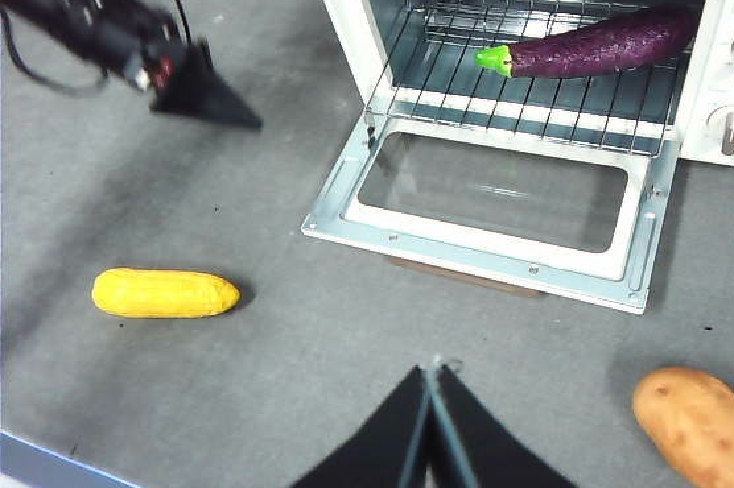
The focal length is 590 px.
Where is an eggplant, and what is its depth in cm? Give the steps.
Position in the image: (596, 42)
Opposite edges: (583, 27), (595, 75)
Apparent span = √((595 - 583)² + (75 - 27)²) = 49 px
Real span ≈ 3.9 cm
Depth = focal length · real span / apparent span = 590 · 3.9 / 49 = 47.0 cm
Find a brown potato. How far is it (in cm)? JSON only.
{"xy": [701, 431], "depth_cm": 37.9}
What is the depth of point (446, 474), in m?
0.101
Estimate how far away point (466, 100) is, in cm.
54.6
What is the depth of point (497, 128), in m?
0.548
